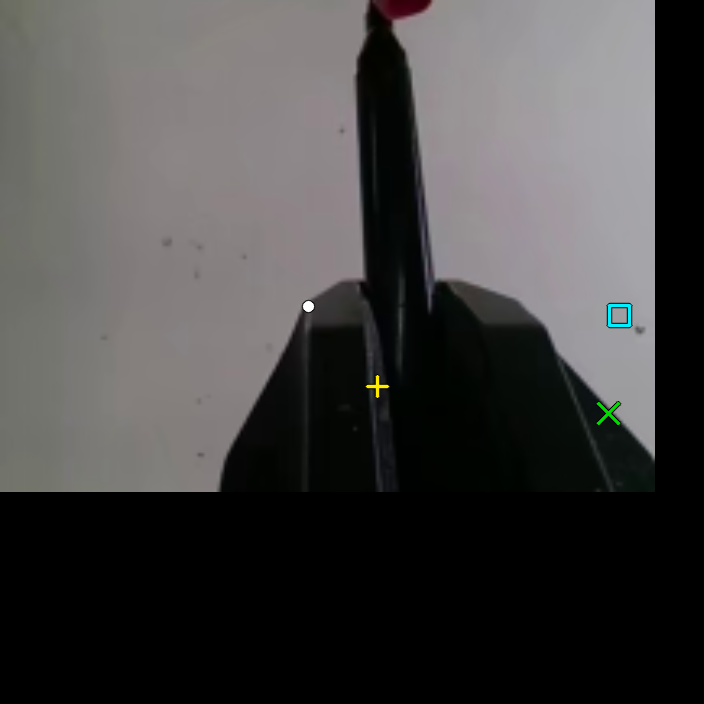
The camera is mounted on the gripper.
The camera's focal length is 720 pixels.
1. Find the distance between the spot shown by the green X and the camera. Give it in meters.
0.068 m.
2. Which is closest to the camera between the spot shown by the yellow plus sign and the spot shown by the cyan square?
The spot shown by the yellow plus sign.
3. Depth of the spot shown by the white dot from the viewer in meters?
0.085 m.
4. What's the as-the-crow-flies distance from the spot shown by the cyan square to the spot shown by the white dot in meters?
0.146 m.
